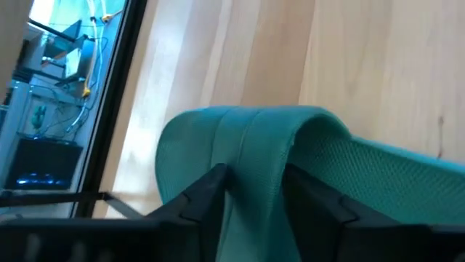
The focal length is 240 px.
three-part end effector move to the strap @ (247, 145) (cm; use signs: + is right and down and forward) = -0.5, -1.6, -0.4
